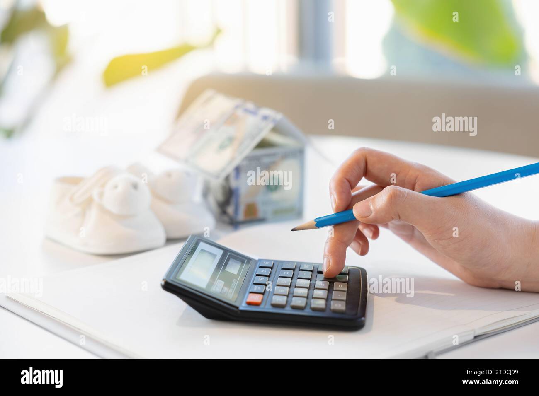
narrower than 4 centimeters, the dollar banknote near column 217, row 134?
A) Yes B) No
B) No
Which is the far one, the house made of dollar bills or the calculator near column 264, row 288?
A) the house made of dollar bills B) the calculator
A) the house made of dollar bills
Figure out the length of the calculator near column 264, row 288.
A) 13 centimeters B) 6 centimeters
A) 13 centimeters
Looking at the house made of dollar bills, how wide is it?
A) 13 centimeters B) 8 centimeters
A) 13 centimeters
